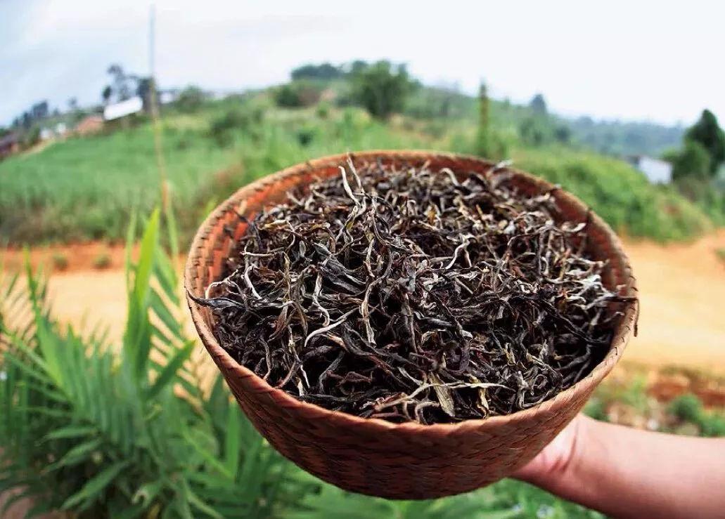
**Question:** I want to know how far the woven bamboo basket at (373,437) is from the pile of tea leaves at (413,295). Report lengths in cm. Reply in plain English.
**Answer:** Straight line: 10.4 cm.

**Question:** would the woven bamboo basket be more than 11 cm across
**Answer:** yes

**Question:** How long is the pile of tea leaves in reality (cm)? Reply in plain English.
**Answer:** 26.7 cm.

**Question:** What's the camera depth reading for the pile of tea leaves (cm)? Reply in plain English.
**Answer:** The pile of tea leaves sits about 64.9 cm away.

